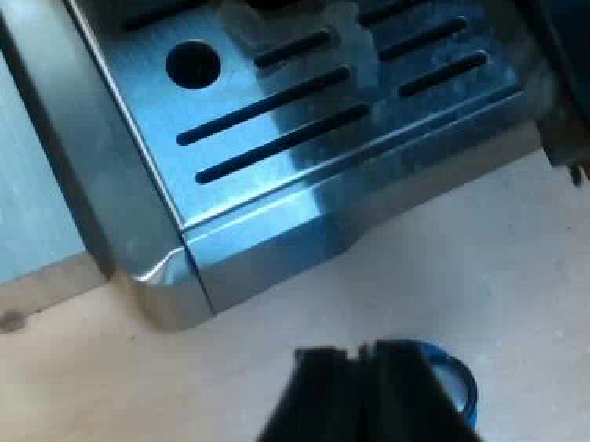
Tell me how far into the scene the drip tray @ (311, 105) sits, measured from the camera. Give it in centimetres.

Roughly 33.8 cm.

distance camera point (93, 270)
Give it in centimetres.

Somewhere near 35.0 cm.

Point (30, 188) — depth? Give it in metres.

Maybe 0.330 m.

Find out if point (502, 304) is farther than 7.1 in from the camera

Yes.

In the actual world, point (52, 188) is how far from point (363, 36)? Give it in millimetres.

Best guess: 122 mm.

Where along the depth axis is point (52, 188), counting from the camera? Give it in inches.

Estimated at 13.0 in.

